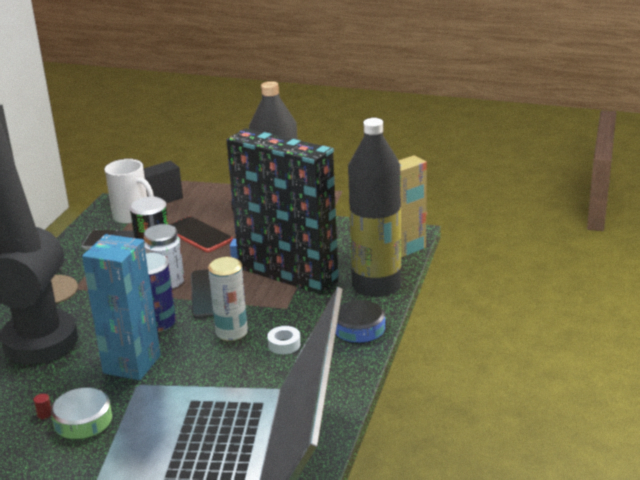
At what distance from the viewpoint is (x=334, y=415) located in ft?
4.984

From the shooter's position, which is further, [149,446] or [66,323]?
[66,323]

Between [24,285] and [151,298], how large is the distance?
0.196 metres

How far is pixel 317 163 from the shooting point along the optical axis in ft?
5.551

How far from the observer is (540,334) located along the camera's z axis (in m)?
2.784

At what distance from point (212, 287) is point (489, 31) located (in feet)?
9.115

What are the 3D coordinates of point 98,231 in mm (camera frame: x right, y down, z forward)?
(-439, -17, 2038)

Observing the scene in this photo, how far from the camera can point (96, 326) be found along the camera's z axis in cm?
159.1

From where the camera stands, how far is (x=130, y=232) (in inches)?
79.86

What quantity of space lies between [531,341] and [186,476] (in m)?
1.552

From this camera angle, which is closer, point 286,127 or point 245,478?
point 245,478

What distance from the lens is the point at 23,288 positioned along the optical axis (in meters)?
1.601

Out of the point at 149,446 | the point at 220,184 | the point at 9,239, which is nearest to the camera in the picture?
the point at 149,446

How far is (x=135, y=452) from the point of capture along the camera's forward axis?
1.448 metres

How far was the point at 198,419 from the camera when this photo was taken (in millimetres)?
1504

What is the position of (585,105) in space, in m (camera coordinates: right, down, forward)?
(1.070, -0.542, 4.148)

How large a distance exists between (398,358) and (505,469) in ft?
1.604
